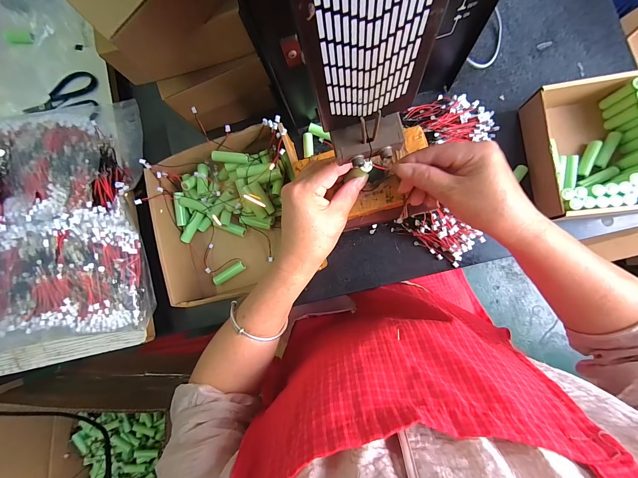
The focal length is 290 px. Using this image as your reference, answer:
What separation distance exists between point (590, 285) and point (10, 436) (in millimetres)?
920

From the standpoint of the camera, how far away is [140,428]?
0.61 m

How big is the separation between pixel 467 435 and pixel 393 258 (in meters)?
0.25

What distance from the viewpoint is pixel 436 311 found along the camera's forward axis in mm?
310

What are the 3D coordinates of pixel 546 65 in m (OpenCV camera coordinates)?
(0.325, -0.249, 0.412)

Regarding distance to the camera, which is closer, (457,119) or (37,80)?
(457,119)

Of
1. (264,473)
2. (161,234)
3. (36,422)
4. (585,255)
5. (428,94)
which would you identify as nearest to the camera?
(264,473)

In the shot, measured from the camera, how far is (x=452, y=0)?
0.28m

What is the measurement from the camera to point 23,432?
56.0cm

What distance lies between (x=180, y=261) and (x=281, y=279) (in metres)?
0.21

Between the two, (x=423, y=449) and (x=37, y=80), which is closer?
(x=423, y=449)

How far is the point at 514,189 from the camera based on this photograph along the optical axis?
238 mm

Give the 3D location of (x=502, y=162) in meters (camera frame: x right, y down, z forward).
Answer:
(0.150, -0.062, 0.235)

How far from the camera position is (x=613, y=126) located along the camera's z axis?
381 millimetres

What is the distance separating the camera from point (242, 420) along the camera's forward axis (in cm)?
28.6

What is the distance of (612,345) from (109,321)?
54.9 centimetres

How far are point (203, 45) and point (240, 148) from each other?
0.12 m

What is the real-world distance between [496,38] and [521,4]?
0.06 metres

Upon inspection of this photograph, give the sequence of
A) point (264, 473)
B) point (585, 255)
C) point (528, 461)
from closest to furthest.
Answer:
point (528, 461) < point (264, 473) < point (585, 255)

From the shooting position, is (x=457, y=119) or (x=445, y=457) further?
(x=457, y=119)

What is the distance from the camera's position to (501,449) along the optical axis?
0.588ft

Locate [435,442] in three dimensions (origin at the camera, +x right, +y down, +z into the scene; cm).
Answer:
(7.4, 13.0, 18.5)

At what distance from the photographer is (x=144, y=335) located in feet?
1.30
